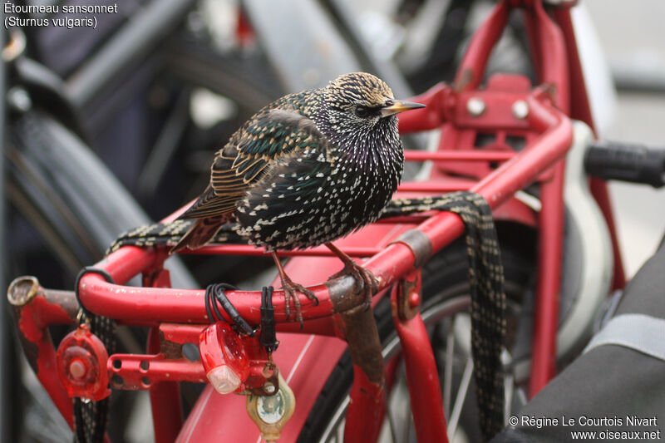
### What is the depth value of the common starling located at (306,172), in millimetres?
roughly 717 millimetres

